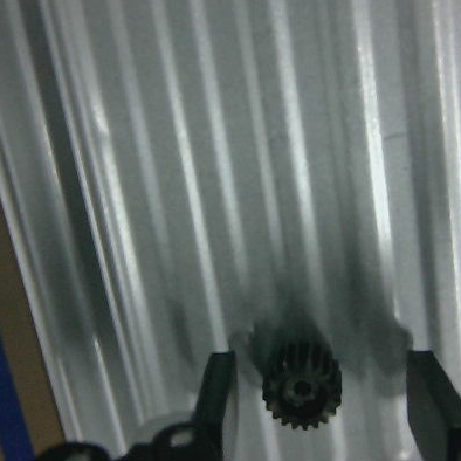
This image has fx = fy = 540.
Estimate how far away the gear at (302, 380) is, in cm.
14.0
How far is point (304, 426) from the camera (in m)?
0.147
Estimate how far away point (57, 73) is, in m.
0.140
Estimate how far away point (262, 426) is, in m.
0.163
